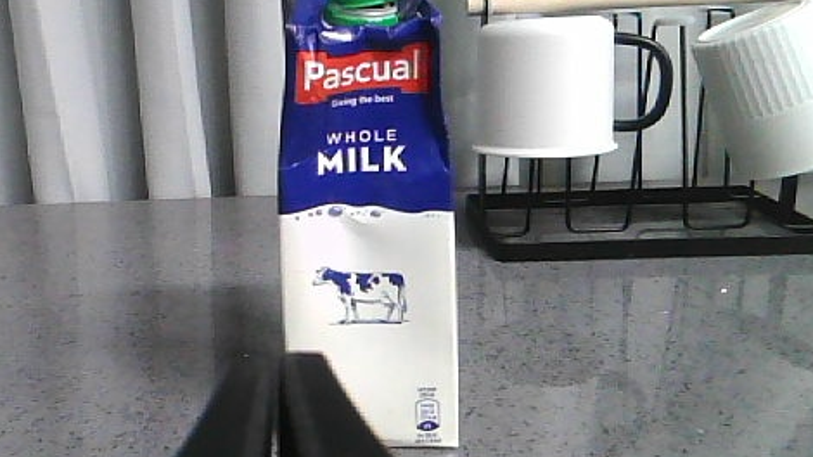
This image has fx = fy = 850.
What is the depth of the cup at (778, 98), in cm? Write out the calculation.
Actual size ≈ 10.8 cm
Edge pixels: (760, 9), (793, 173)
Size in pixels = sqrt((793 - 760)^2 + (173 - 9)^2) = 167 px
Depth = focal length * actual size / size in pixels = 850 * 10.8 / 167 = 55.0 cm
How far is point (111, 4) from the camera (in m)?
0.778
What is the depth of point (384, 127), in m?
0.337
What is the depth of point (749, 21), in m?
0.558
